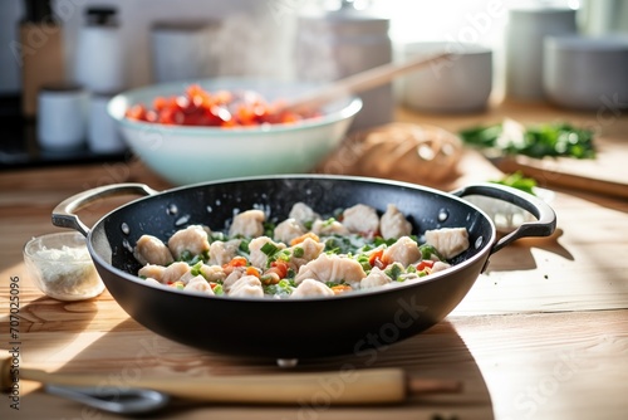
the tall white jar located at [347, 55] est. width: 0.16 metres
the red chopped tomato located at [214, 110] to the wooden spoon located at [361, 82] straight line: 0.17 metres
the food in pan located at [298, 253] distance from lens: 1.23 metres
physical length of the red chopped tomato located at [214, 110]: 0.20 metres
